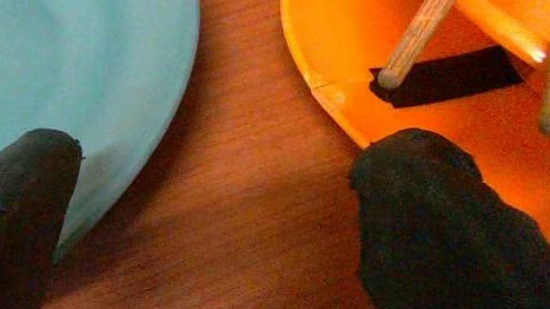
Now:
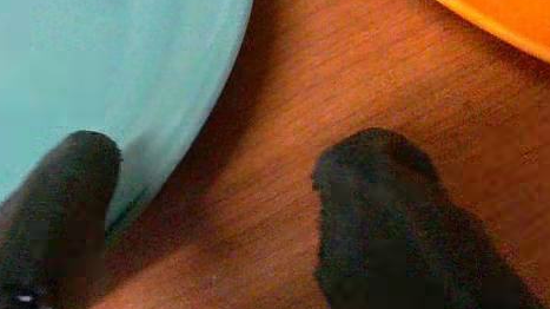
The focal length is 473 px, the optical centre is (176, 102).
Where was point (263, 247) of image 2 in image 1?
[149, 299]
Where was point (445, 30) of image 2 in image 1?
[328, 134]
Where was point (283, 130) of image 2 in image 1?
[184, 194]
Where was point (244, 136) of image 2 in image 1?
[149, 193]
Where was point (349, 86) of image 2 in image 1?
[245, 166]
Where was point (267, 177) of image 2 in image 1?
[163, 235]
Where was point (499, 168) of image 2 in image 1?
[349, 257]
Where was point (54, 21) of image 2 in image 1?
out of view
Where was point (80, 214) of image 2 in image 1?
on the gripper
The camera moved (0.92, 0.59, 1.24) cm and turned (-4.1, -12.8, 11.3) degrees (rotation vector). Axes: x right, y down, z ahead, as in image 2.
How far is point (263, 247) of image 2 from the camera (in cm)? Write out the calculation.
In image 1: (149, 299)
Lens distortion: small
Corrected for the turn = (149, 299) rotated by (4.1, 12.8, -11.3) degrees = (290, 255)
Parallax in x = 290 - 263 = 27 px
Pixels from centre = 290 - 176 = 114 px
Depth = (focal length × move right - pixels from centre × move ahead) / parallax = (473 × 0.92 - 114 × 1.24) / 27 = (435.16 - 141.36) / 27 = 293.8 / 27 = 10.9 cm
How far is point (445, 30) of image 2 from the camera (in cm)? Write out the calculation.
In image 1: (328, 134)
Lens distortion: small
Corrected for the turn = (328, 134) rotated by (4.1, 12.8, -11.3) degrees = (456, 57)
Parallax in y = 57 - 30 = 27 px
Pixels from centre = 57 - 102 = -45 px
Depth = (focal length × move down - pixels from centre × move ahead) / parallax = (473 × 0.59 - (-45) × 1.24) / 27 = (279.07 - (-55.8)) / 27 = 334.87 / 27 = 12.4 cm
